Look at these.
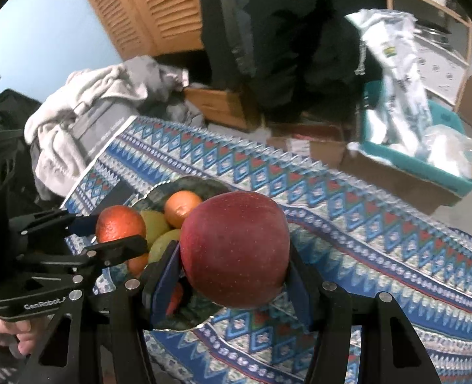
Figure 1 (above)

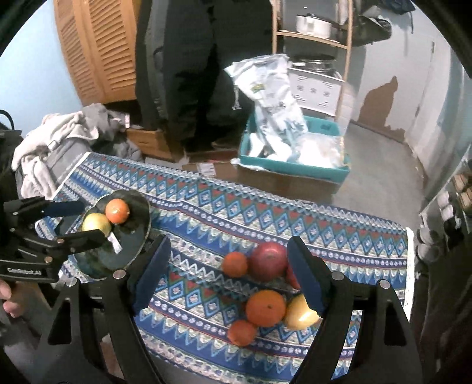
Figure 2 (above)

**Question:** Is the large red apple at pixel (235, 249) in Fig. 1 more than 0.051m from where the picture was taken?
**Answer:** yes

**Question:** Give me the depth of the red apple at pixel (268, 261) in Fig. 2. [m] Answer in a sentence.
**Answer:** The red apple at pixel (268, 261) in Fig. 2 sits about 0.281m away.

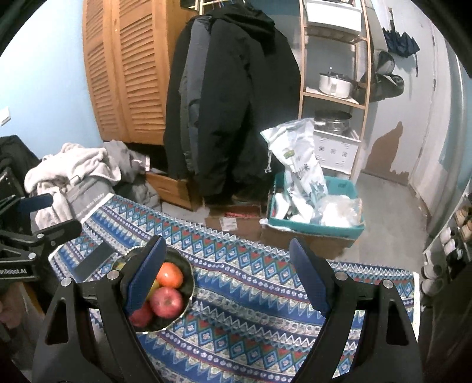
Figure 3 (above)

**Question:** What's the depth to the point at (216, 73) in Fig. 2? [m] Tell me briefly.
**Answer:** 0.529m.

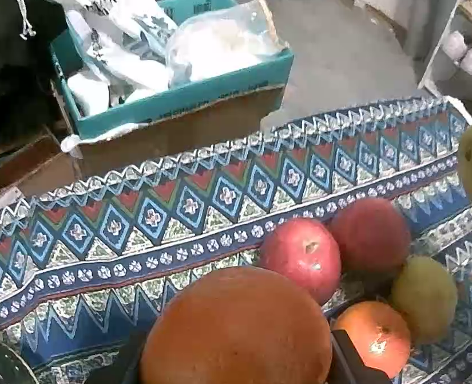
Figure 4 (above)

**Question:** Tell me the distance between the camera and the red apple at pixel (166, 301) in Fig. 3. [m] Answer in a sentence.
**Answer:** I'd say 0.297m.

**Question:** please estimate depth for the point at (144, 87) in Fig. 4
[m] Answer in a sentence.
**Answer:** I'd say 0.491m.

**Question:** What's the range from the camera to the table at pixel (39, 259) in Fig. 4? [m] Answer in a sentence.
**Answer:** I'd say 0.257m.

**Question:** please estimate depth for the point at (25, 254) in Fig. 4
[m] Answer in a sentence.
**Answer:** Its depth is about 0.272m.

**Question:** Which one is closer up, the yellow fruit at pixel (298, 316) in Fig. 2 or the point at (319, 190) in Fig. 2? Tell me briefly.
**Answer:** Closer: the yellow fruit at pixel (298, 316) in Fig. 2

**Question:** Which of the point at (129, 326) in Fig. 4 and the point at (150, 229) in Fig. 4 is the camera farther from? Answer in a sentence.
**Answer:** The point at (150, 229) in Fig. 4 is further away.

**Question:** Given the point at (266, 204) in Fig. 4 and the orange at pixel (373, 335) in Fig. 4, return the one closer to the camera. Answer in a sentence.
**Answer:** The nearer one is the orange at pixel (373, 335) in Fig. 4.

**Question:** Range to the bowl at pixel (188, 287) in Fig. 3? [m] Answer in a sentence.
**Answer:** That's 0.354m.

